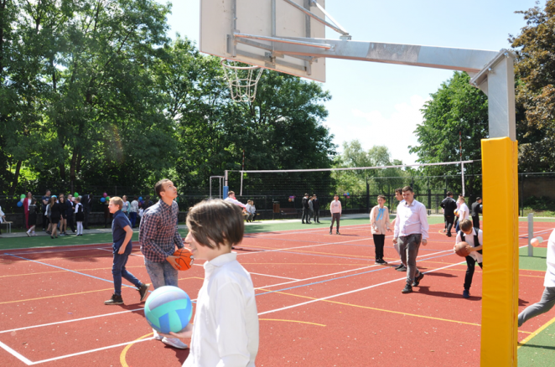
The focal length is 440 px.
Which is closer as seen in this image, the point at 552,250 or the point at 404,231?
the point at 552,250

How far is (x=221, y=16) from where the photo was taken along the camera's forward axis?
597 cm

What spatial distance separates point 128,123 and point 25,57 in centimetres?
752

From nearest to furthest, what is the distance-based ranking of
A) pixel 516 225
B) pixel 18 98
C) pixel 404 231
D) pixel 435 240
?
pixel 516 225 → pixel 404 231 → pixel 435 240 → pixel 18 98

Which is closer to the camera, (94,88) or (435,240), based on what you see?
(435,240)

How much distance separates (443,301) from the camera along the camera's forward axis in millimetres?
7939

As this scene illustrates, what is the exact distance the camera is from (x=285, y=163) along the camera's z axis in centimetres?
4422

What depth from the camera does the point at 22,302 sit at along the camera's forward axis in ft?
25.5

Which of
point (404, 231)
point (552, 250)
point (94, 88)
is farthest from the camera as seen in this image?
point (94, 88)

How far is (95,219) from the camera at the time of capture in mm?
26408

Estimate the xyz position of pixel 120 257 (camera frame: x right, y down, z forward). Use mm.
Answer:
(-2689, 1269, 7546)

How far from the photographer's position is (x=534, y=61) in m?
32.8

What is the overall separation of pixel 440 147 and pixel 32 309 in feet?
137

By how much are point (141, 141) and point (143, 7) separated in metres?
9.74

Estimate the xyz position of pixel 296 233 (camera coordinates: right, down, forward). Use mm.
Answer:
(959, 2539, 22531)

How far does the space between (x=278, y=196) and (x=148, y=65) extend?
13714mm

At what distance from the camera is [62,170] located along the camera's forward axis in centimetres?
2797

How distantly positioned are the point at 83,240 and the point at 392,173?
59.8m

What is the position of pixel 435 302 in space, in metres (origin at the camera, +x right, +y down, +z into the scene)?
(2.78, 2.10, 7.81)

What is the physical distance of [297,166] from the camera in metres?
44.3

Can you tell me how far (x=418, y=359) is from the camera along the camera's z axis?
5093 mm

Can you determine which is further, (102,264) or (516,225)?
(102,264)

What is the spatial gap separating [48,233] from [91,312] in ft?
54.5
